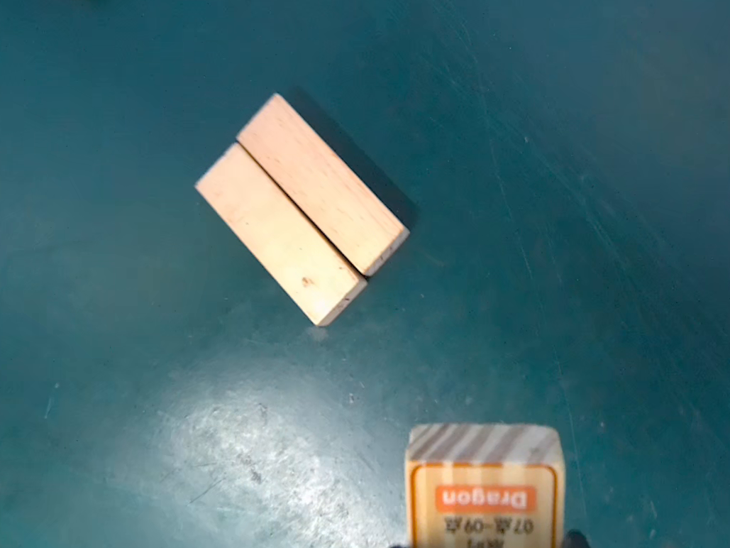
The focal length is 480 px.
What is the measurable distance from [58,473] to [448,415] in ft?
0.578

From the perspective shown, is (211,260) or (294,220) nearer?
(294,220)

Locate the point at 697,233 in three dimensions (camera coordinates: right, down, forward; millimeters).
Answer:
(135, -16, 173)

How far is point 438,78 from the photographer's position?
0.208m

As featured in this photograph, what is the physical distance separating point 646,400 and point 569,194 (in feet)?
0.279

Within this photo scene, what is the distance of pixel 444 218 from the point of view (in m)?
0.202

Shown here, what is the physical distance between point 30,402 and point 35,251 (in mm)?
64

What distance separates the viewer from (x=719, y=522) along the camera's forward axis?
0.530ft

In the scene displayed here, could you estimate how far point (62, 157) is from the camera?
9.94 inches

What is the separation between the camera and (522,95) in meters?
0.197

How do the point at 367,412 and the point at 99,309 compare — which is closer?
the point at 367,412

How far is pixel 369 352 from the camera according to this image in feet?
0.677

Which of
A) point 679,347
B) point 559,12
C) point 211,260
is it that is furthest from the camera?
point 211,260

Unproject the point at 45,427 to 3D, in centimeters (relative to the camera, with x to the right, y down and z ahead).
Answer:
(-13.8, 6.5, 24.4)

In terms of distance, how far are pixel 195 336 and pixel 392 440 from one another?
97 mm

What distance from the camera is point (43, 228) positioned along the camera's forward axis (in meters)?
0.252

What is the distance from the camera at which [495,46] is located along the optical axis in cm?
20.2

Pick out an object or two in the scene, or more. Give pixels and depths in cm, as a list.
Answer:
- orange-printed plank [482,531]: 7.5 cm
